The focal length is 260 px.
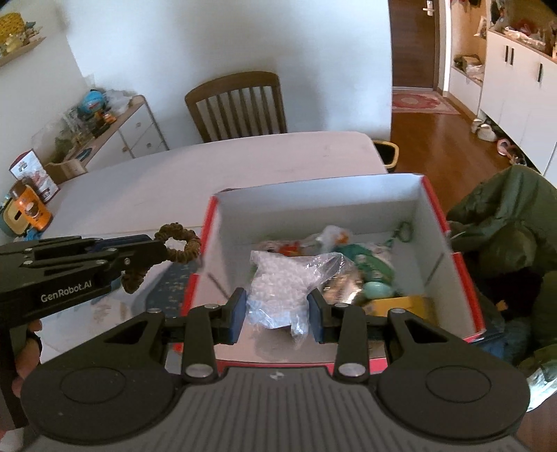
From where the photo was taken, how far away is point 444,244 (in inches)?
8.88

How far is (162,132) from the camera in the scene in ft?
4.03

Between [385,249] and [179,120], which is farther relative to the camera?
[179,120]

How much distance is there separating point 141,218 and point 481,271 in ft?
2.65

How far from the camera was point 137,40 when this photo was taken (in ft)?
2.70

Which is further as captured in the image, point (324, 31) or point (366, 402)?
point (324, 31)

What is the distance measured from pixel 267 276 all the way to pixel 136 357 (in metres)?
0.09

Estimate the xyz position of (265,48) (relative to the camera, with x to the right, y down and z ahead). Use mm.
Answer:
(-57, -765, 908)

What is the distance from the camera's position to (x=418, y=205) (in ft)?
0.97

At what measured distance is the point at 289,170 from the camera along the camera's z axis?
19.30 inches

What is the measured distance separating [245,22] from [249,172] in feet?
2.62

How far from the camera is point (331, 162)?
0.48m

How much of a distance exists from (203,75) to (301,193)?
1032 millimetres

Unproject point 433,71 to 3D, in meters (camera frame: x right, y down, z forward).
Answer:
(1.600, -1.618, 1.951)

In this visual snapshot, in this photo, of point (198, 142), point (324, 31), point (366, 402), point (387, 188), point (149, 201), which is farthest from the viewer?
point (198, 142)

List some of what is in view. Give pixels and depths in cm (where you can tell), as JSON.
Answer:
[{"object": "pale table", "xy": [243, 157], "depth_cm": 55.3}, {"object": "wooden chair", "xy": [237, 104], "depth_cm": 107.3}, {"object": "green jacket", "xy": [504, 222]}, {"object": "orange jar", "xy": [32, 208]}, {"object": "scrunchie", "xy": [185, 244]}]

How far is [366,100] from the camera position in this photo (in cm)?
107.4

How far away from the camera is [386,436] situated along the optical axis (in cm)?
3.3
